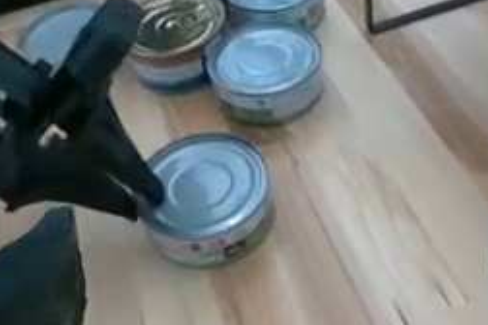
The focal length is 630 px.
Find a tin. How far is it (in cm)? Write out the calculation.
Position in the image: (212, 219)
Edges: (165, 200), (270, 200)
Span in the image = 270 − 165 = 105 px
True span ≈ 6.6 cm
Distance = focal length × true span ÷ span in the image = 630 × 6.6 ÷ 105 = 39.6 cm
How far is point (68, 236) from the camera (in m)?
0.098
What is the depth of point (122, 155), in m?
0.364
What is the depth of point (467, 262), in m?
0.358
